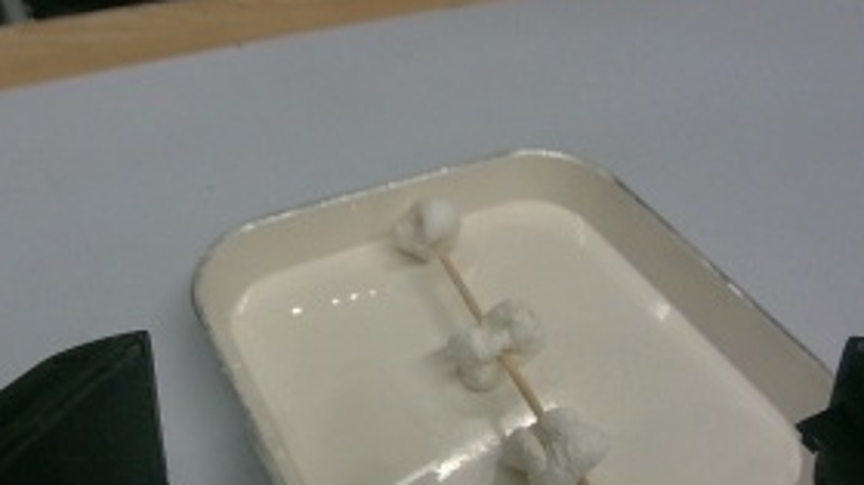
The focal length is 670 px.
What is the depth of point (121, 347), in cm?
8.3
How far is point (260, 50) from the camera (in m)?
0.311
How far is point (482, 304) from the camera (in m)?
0.218
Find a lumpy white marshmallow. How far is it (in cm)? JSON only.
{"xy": [553, 449], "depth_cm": 17.7}
